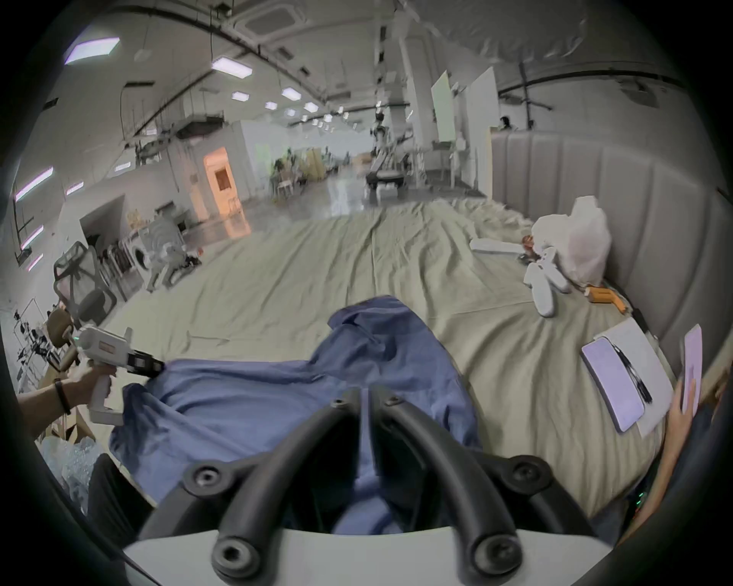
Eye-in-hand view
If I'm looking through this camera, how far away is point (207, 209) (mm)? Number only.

5734

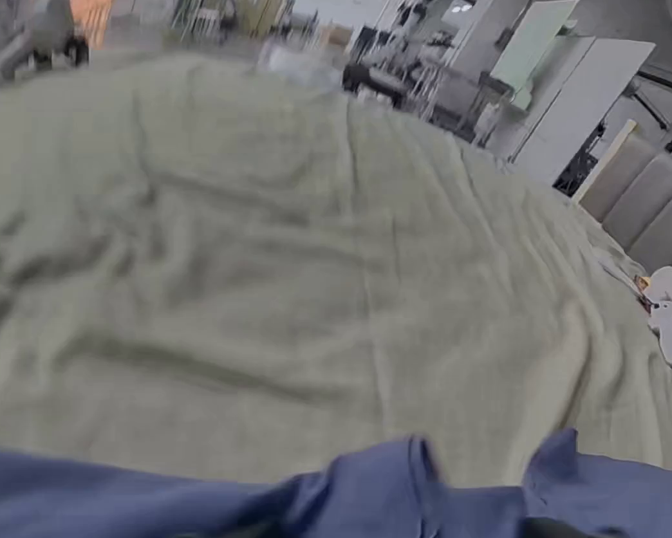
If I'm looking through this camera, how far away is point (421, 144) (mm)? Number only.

695

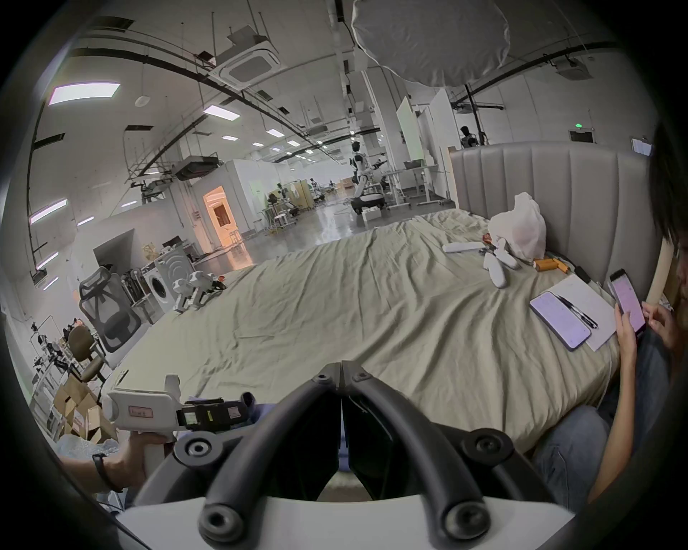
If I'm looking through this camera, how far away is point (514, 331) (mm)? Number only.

303

